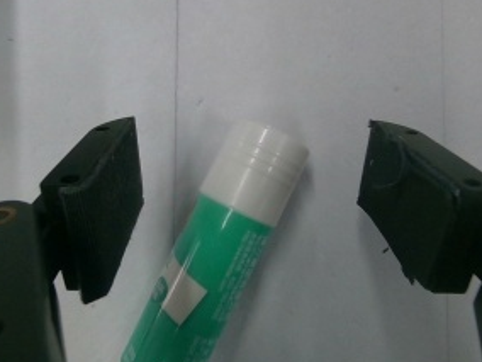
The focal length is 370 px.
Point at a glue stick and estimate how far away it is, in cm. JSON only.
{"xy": [216, 264], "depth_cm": 10.3}
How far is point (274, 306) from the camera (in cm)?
12.6
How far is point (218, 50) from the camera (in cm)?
13.0
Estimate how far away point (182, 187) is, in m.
0.129
